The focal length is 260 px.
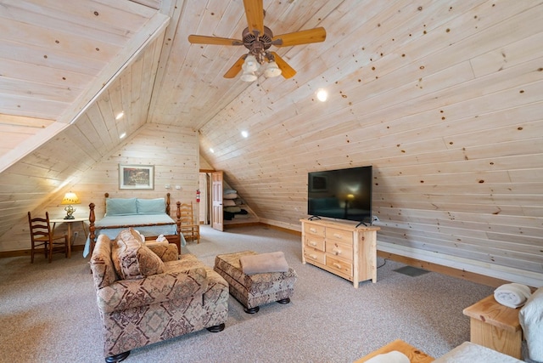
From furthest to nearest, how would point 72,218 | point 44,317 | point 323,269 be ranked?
point 72,218
point 323,269
point 44,317

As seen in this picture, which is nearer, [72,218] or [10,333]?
[10,333]

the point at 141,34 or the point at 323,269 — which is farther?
the point at 323,269

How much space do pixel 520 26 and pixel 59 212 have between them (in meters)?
7.36

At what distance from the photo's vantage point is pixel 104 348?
1.95 metres

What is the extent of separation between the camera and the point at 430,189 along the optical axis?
10.4ft

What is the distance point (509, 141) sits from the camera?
87.0 inches

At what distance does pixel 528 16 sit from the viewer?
1.60 meters

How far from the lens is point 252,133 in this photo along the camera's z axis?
4812 millimetres

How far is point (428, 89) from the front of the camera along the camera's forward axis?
2.29 m

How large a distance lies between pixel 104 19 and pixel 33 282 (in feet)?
12.6

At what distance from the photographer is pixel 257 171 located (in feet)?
20.2

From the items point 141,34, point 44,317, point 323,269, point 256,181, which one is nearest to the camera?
point 141,34

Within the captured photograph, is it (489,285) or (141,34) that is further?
(489,285)

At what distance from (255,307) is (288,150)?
2.68m

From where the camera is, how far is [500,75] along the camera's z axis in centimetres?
191

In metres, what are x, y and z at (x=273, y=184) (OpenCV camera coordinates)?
(0.05, 0.08, 6.15)

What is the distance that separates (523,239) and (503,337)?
5.45 ft

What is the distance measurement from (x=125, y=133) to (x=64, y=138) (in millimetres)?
2642

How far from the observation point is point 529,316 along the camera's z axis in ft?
5.36

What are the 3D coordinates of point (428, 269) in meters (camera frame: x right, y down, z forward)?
(2.45, 1.36, 3.99)

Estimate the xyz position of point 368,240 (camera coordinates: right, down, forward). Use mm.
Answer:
(1350, 814, 3568)

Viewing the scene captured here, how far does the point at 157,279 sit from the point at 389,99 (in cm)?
273
